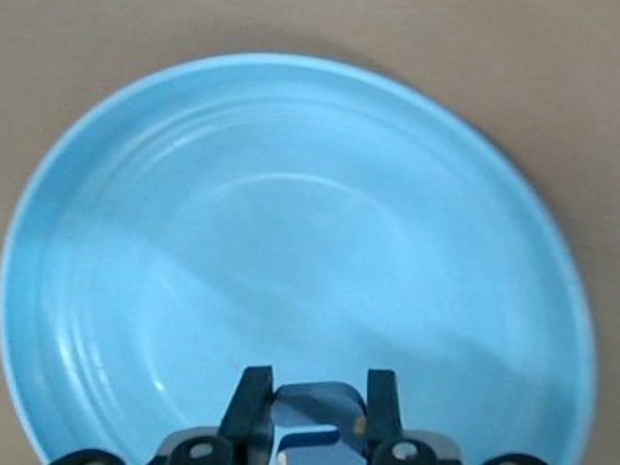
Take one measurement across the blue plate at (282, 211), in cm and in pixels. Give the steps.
Actual size ≈ 18.3 cm
Opposite edges: (2, 258), (572, 264)
Apparent size = √((572 - 2)² + (264 - 258)²) = 570 px
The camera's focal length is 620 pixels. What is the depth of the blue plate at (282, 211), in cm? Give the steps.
Distance = focal length × actual size / apparent size = 620 × 18.3 / 570 = 19.9 cm
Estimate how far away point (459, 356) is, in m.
0.206
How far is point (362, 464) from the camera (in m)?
0.144
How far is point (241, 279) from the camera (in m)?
0.216
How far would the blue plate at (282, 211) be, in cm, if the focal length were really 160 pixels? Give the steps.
Distance = focal length × actual size / apparent size = 160 × 18.3 / 570 = 5.1 cm
